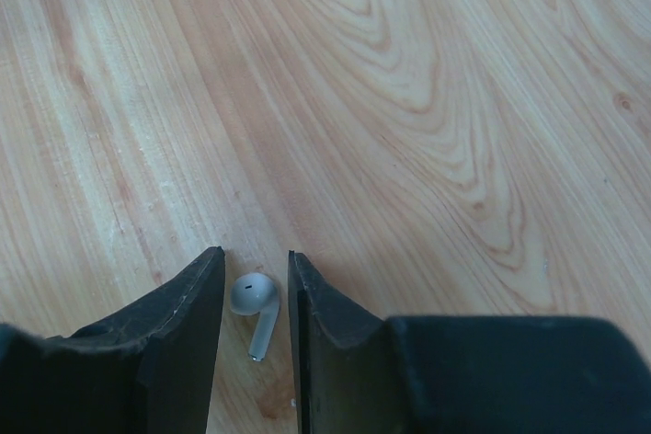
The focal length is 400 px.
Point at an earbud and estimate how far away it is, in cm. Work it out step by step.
Pixel: (255, 301)
Edge pixels: (255, 272), (255, 360)
Size in pixels = 360 − 272 = 88 px
Real size ≈ 3.3 cm
Distance from the camera = focal length × real size / size in pixels = 400 × 3.3 / 88 = 15.0 cm
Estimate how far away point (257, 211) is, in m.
0.157
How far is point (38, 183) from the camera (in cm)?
16.3
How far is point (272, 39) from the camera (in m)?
0.168
